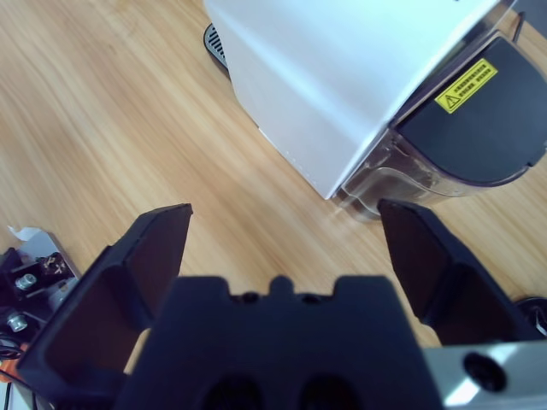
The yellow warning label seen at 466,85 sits 148 millimeters from the camera.
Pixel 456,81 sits 148 millimeters from the camera.
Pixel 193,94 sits 335 millimeters from the camera.
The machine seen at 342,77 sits 145 millimeters from the camera.
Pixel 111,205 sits 306 millimeters from the camera.
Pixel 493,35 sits 154 millimeters from the camera.
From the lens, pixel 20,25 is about 356 millimeters away.
